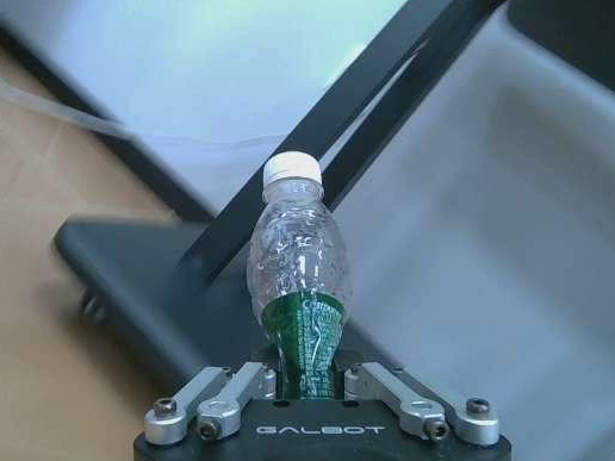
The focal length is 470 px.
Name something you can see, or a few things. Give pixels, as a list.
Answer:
- bottle (298, 285)

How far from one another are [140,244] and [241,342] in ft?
0.47

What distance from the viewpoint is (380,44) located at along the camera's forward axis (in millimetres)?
506

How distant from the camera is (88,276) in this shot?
1.256 ft

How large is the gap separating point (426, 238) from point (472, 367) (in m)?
0.21

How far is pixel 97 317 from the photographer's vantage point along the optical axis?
17.58 inches

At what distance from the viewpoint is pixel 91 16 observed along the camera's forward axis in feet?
3.07

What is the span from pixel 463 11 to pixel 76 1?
2.535ft

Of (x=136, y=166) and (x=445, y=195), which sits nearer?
(x=445, y=195)

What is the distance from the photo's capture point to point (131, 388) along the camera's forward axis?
16.25 inches

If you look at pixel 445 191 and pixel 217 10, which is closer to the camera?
pixel 445 191

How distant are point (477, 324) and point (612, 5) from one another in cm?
44.3

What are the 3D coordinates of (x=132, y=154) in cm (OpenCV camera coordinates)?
(-33.9, -14.8, 89.2)

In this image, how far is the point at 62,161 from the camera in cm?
73.0

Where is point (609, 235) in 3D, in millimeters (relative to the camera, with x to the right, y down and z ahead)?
(429, 8, 684)

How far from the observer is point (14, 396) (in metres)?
0.32

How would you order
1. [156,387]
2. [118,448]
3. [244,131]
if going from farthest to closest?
[244,131], [156,387], [118,448]

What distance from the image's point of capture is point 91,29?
0.94m
